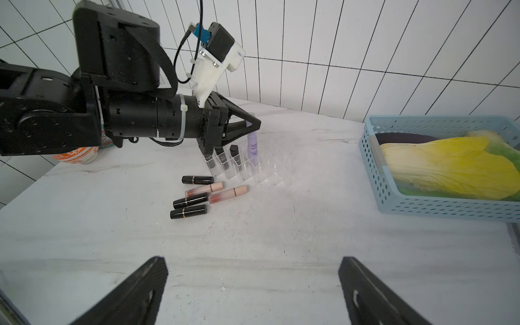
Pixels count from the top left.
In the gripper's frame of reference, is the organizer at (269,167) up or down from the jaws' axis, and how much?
down: 0.138 meters
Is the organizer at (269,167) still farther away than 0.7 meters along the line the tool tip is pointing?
no
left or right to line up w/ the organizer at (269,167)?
right
